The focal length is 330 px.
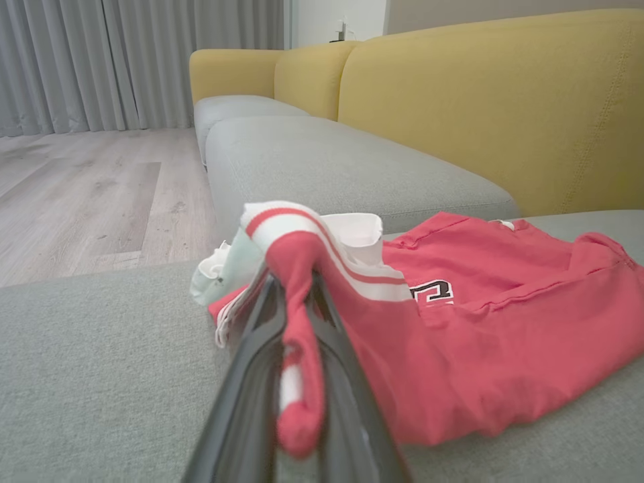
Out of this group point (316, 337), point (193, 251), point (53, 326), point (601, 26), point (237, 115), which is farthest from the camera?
point (237, 115)

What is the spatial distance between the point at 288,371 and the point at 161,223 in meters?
1.335

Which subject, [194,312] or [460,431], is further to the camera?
[194,312]

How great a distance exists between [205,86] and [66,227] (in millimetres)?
1715

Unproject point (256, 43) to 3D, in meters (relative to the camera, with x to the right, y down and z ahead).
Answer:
(-0.637, -1.926, 3.181)

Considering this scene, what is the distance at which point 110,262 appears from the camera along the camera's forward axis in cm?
97.0

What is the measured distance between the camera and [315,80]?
1.739 metres

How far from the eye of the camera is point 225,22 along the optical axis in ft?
9.867

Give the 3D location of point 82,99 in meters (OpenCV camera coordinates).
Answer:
(-2.181, -1.301, 2.802)

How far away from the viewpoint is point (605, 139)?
0.615 m

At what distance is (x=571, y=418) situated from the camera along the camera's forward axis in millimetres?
181

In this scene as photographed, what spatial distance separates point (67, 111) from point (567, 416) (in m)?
3.812

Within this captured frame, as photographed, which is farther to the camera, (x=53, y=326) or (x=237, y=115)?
(x=237, y=115)

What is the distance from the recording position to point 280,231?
0.298 feet

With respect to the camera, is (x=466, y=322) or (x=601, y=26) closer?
(x=466, y=322)

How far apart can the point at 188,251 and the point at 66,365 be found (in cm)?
92.9

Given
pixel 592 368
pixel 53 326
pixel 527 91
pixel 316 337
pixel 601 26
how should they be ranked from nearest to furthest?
pixel 316 337, pixel 592 368, pixel 53 326, pixel 601 26, pixel 527 91

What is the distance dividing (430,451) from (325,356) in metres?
0.130

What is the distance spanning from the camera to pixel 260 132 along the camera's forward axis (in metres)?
1.035

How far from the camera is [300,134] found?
3.330ft

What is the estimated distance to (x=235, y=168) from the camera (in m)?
0.768

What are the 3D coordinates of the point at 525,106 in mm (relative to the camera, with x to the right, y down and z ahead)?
(421, -280, 714)

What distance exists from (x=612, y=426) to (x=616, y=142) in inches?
25.08
